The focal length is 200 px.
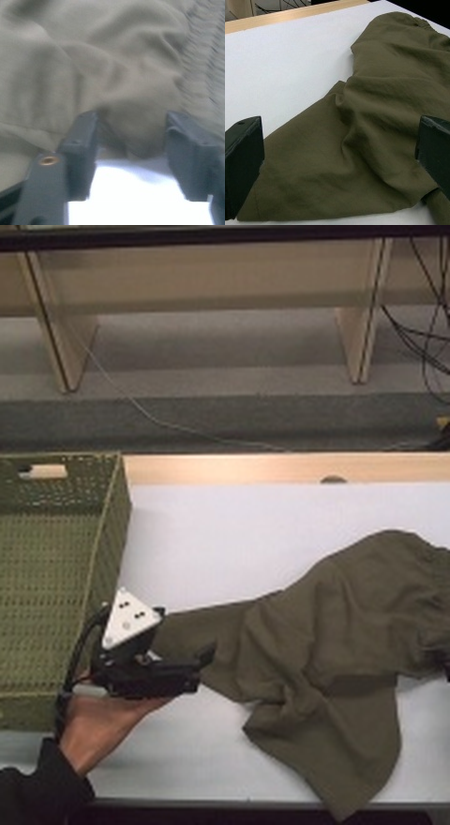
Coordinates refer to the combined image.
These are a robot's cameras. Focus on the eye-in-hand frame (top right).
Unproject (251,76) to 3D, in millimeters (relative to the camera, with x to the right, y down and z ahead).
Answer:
(-125, -53, 288)

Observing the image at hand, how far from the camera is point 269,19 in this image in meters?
0.455

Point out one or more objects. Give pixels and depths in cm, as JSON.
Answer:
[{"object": "fabric", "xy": [387, 116], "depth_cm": 21.8}]

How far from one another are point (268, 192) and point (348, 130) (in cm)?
10.5

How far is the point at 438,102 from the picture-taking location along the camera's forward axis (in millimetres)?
228

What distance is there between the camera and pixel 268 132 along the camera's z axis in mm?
227

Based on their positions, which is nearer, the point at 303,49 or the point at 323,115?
the point at 323,115

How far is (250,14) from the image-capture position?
155.7 cm

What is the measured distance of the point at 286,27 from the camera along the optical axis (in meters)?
0.400

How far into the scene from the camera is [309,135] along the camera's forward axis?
0.222 metres

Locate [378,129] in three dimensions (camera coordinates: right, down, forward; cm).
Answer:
(4.3, 1.7, 21.8)

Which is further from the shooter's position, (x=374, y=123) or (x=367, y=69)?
(x=367, y=69)

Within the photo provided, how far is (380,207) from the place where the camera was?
0.616 ft

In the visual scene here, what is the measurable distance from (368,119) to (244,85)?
0.176 m

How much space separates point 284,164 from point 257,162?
4.47 inches

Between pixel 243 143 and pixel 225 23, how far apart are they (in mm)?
452

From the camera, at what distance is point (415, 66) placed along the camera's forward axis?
29.2 cm

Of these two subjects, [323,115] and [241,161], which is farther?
[323,115]
